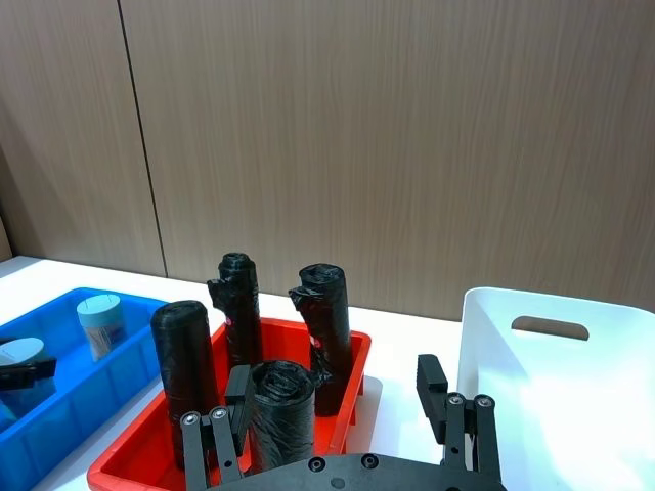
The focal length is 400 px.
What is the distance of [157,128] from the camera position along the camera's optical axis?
2.117 ft

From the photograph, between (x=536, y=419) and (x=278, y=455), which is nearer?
(x=278, y=455)

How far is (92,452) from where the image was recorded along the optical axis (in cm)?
39.0

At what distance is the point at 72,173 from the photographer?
2.386 feet

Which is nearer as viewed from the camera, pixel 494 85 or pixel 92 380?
pixel 92 380

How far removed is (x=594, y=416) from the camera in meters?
0.42

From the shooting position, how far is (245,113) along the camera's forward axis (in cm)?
59.2

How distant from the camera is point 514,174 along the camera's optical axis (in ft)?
1.68

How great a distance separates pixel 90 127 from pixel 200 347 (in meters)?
0.54

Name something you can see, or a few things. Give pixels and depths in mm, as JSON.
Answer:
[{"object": "white box", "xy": [574, 409], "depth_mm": 434}]

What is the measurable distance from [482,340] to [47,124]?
0.78 meters

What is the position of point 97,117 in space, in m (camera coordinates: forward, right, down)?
(0.667, -0.380, -0.216)

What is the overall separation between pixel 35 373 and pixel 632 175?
26.61 inches

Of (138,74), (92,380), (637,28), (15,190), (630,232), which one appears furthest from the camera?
(15,190)

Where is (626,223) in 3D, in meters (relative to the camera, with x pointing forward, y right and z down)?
(0.492, 0.372, -0.028)

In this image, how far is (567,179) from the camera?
0.49 meters

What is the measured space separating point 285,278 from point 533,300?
37.7cm

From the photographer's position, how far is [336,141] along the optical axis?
0.57 metres
